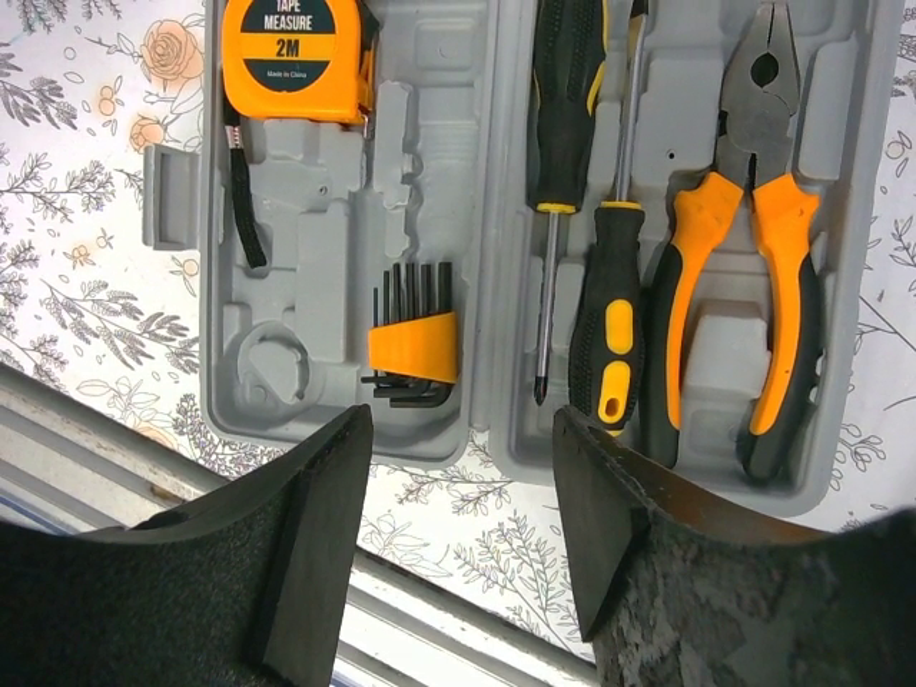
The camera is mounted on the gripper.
Is the tape measure closer to the right or left edge of the photo? Left
Would the test x < width / 2 evaluate to true for the tape measure? Yes
